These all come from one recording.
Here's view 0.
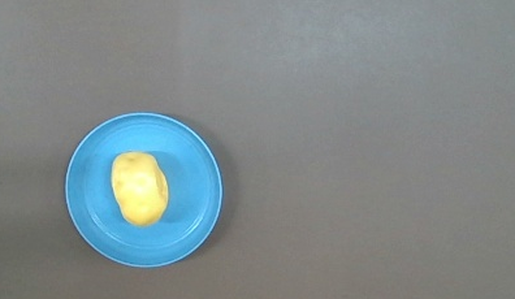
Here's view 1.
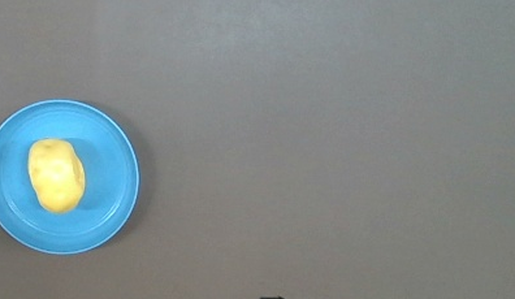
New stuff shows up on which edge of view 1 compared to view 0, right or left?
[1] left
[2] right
2
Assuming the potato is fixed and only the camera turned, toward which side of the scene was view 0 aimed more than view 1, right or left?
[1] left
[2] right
1
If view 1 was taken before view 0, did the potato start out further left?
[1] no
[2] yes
2
